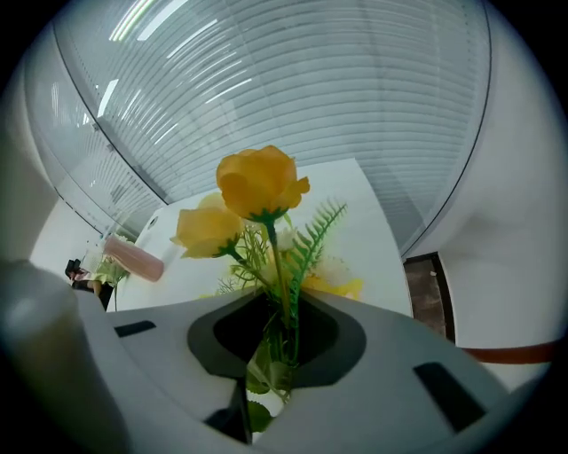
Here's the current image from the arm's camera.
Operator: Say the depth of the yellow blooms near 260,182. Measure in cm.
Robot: 6.6 centimetres.
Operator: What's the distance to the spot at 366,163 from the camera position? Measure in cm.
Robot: 27.1 centimetres.
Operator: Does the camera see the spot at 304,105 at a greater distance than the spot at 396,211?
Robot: No.
